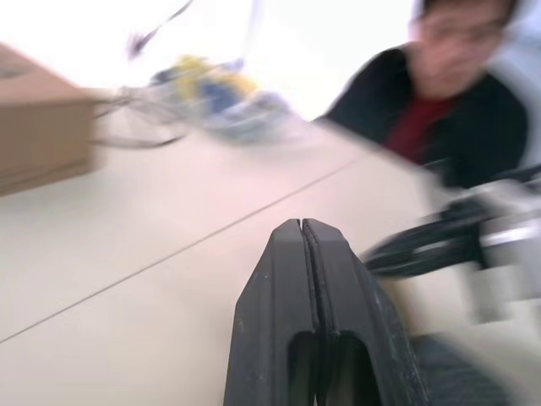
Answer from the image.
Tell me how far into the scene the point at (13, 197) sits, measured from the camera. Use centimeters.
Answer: 30.1 cm.
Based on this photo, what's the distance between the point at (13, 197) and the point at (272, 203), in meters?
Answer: 0.267 m.
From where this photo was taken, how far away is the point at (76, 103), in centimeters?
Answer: 31.6 cm.
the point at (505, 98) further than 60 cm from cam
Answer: Yes.
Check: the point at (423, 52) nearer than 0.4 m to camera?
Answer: No.
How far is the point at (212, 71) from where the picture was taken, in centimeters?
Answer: 57.5 cm.
